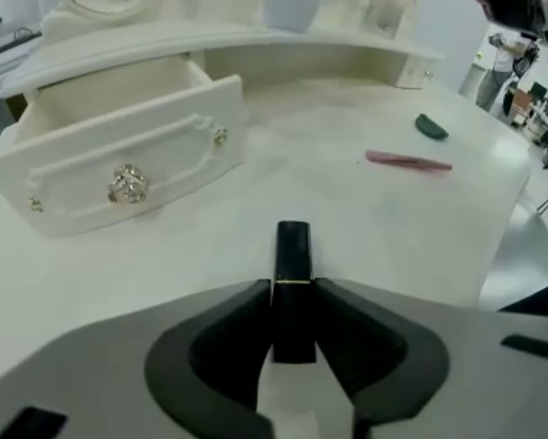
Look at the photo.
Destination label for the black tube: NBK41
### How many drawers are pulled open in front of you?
One drawer is pulled open.

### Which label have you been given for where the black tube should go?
The black tube should go to NBK41.

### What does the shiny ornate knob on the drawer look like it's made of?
It looks like it's made of metal, possibly with crystal or glass details.

### Work out how far the open white drawer at (122, 164) is from the camera's viewpoint. Tell me briefly.
0.117 meters, roughly.

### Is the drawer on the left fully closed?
No, it's open.

